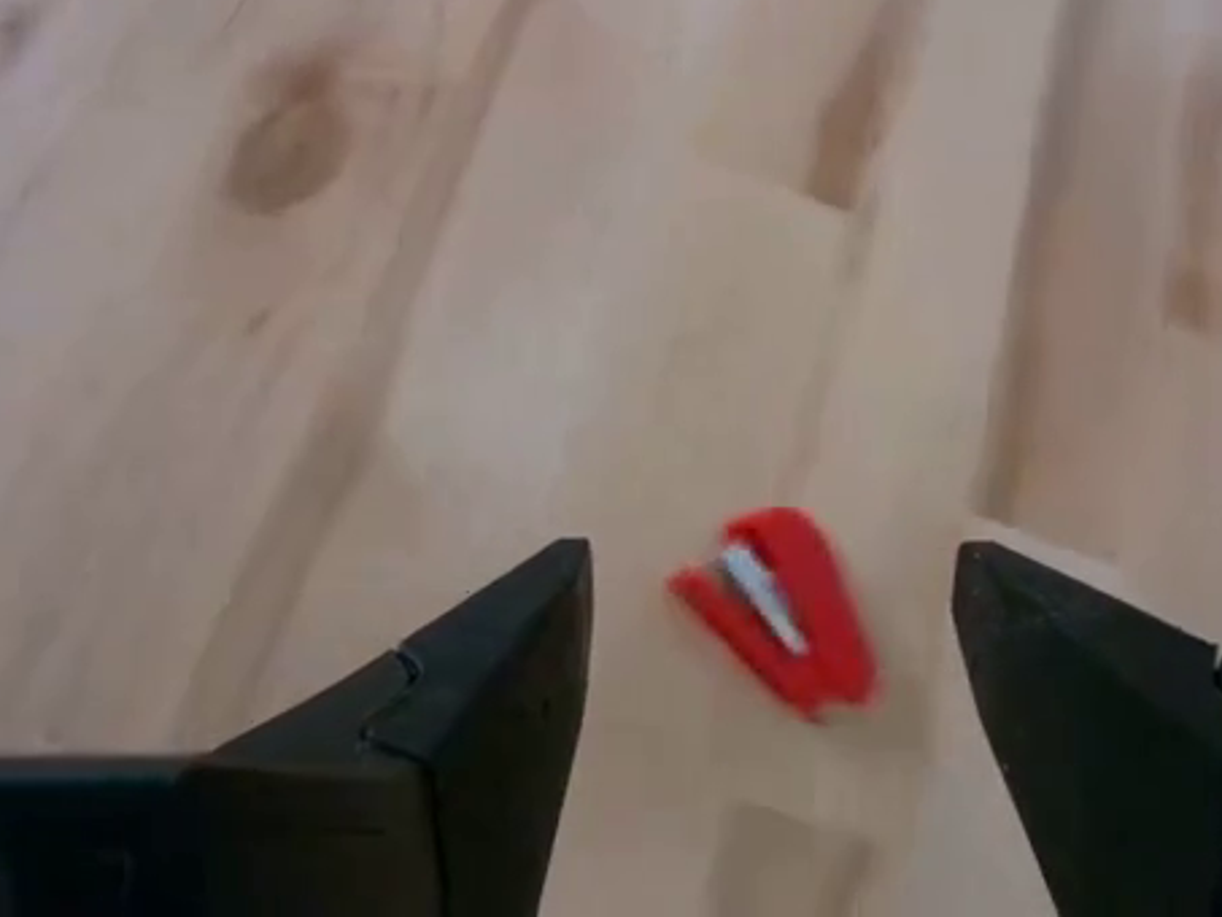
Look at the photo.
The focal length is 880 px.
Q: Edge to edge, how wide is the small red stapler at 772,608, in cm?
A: 2.4 centimetres
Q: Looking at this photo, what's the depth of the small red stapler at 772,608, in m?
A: 0.163 metres
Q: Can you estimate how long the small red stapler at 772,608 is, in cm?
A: 3.9 centimetres
